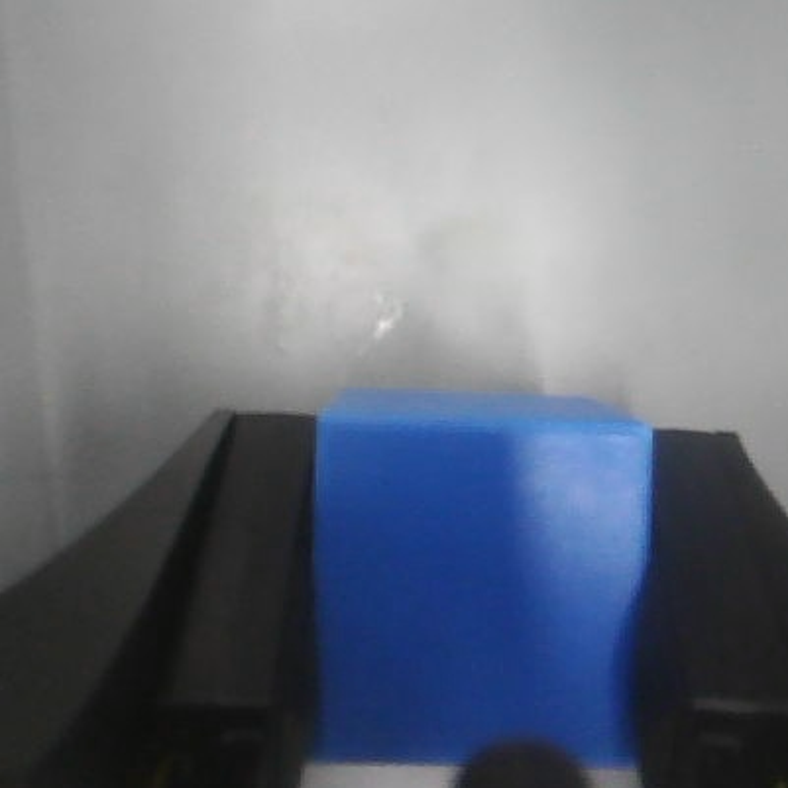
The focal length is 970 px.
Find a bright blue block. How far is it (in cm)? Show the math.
Pixel: (482, 519)
Opposite edges: (314, 575), (640, 578)
Span in pixels = √((640 - 314)² + (578 - 575)²) = 326 px
True span ≈ 3.3 cm
Distance from the camera = focal length × true span / span in pixels = 970 × 3.3 / 326 = 9.8 cm
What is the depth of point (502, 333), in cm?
16.3
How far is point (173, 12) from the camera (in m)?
0.162
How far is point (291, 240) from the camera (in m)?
0.161
